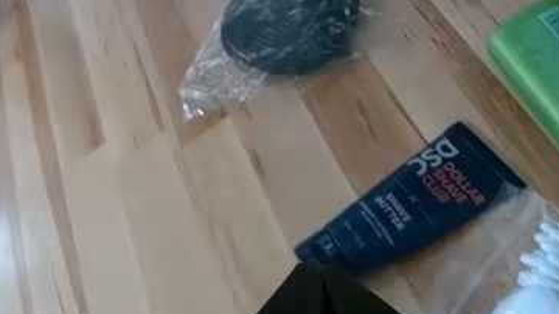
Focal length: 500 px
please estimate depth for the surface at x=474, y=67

10.2 inches or so.

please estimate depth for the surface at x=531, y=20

9.0 inches or so.

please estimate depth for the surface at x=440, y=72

10.5 inches or so.

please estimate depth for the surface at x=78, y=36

16.7 inches or so.

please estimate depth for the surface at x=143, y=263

11.7 inches or so.

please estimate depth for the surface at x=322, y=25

11.8 inches or so.

